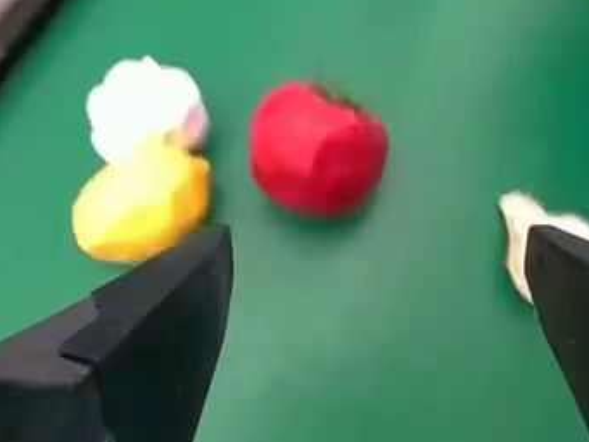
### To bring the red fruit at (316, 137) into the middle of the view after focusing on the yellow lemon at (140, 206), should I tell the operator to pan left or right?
right

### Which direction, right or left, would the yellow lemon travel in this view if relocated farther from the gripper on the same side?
left

